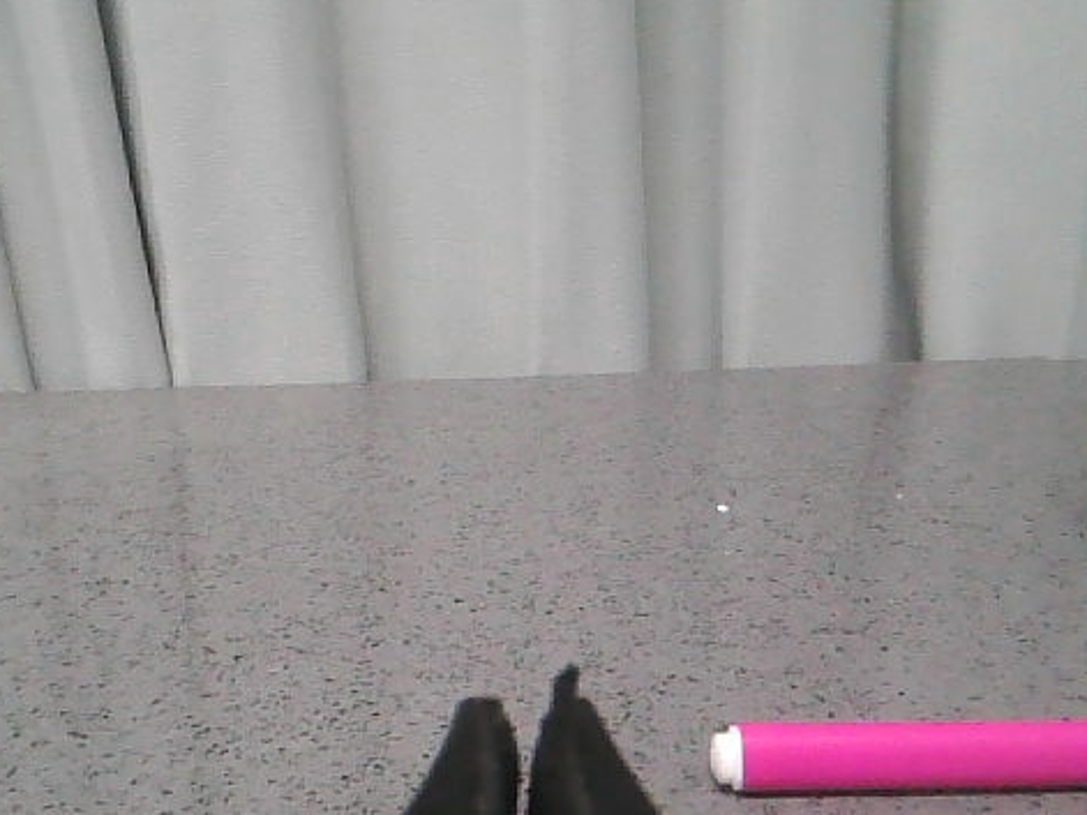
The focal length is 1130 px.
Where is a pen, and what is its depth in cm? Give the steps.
Pixel: (829, 756)
Endpoints: (986, 720), (987, 787)
Apparent span = √((987 − 986)² + (787 − 720)²) = 67 px
True span ≈ 1.6 cm
Depth = focal length × true span ÷ apparent span = 1130 × 1.6 ÷ 67 = 27.0 cm
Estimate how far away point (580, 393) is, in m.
0.594
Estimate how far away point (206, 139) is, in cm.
56.9
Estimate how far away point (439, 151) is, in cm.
60.3
